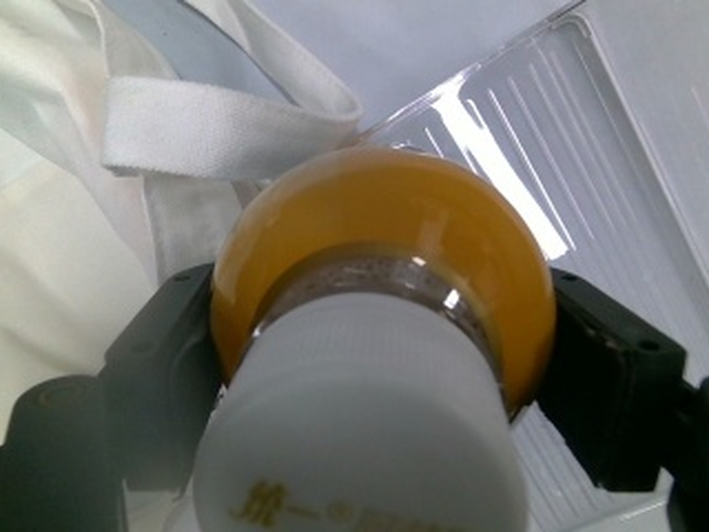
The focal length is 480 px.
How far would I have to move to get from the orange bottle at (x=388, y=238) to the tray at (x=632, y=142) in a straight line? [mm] 204
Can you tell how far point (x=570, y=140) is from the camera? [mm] 230
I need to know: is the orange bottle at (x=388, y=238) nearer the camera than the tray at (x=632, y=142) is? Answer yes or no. yes
